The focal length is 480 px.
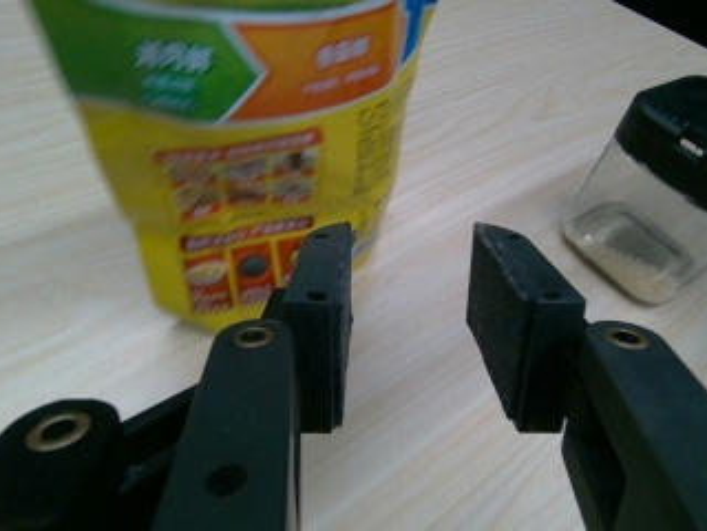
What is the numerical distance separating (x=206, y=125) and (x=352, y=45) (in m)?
0.049

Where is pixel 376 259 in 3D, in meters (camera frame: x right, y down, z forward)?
(0.012, -0.003, 0.249)

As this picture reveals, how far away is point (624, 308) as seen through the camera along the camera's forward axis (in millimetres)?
246

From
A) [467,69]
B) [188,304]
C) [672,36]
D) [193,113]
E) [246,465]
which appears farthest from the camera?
[672,36]

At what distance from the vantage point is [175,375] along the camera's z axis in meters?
0.198

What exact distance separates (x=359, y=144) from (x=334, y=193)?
0.022 m

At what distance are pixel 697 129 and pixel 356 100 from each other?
0.496 ft

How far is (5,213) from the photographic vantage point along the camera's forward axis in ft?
0.794

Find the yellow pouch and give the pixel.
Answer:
[244, 142]

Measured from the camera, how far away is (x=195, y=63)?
0.123m

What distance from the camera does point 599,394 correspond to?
0.215ft

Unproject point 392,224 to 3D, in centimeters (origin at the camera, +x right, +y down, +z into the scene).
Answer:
(2.2, -2.3, 26.7)

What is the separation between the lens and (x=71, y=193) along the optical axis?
25.6cm

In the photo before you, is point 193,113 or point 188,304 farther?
point 188,304

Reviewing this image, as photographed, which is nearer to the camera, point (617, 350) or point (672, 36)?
point (617, 350)

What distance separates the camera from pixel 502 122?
348 mm

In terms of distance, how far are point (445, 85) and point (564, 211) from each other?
0.147 m

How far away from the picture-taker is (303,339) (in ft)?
0.271
